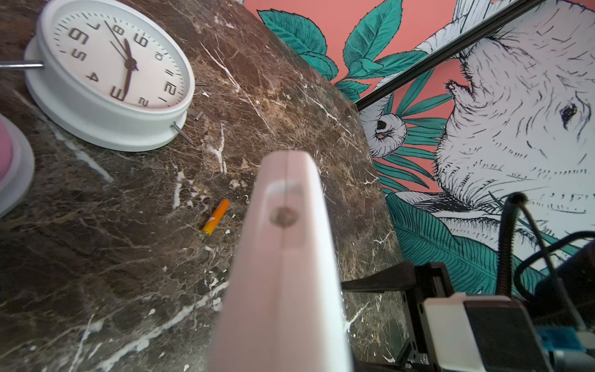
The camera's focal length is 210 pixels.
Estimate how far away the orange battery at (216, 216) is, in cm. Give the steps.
Physical size ≈ 4.1 cm
Edge pixels: (206, 232), (227, 200)
Size in the image = √((227 − 206)² + (232 − 200)²) = 38 px
Depth = focal length × physical size / size in the image = 210 × 4.1 / 38 = 22.7 cm
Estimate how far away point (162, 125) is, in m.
0.19
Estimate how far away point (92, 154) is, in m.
0.17
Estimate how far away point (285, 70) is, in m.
0.48
